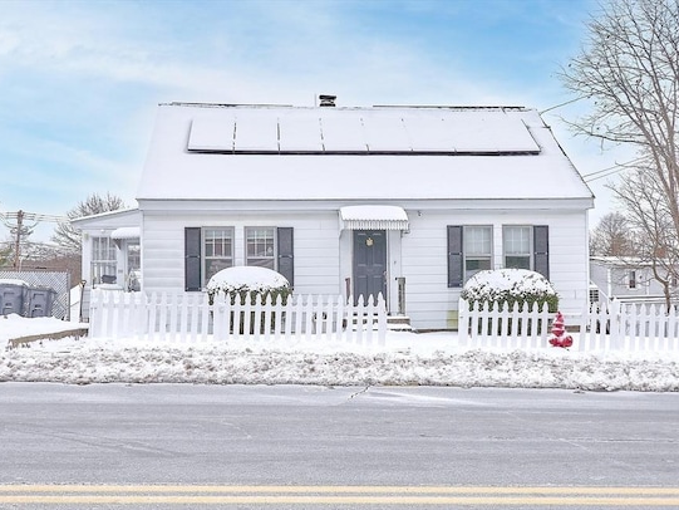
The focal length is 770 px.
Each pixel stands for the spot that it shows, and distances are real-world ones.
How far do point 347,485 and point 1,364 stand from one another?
7000mm

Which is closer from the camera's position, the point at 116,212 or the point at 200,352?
the point at 200,352

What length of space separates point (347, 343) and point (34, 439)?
7709mm

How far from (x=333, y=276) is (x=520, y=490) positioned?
40.9 feet

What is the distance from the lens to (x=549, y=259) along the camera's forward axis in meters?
17.8

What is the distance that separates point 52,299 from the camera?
808 inches

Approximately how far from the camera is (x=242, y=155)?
19329mm

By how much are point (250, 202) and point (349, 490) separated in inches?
488

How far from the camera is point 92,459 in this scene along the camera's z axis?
19.7 feet

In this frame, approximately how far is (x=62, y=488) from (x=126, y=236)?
18876 millimetres

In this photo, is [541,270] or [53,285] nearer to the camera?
[541,270]

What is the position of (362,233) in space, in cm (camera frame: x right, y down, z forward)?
(53, -51, 1781)

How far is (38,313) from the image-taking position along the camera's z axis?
2021 centimetres

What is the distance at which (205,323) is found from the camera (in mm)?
14274

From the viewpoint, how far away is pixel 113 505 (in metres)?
4.84

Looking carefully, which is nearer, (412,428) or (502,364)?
(412,428)

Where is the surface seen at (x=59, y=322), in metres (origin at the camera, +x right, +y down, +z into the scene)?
(-6.28, 1.51, 17.36)

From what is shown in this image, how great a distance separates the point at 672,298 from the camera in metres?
27.4

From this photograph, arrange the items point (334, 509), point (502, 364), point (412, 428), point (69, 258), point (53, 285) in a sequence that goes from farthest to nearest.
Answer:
point (69, 258) > point (53, 285) > point (502, 364) > point (412, 428) > point (334, 509)

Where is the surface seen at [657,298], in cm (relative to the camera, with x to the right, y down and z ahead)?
(2030, 277, 4853)

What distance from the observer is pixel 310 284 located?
695 inches

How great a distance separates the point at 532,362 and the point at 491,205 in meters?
6.42

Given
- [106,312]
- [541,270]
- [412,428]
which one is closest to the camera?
[412,428]
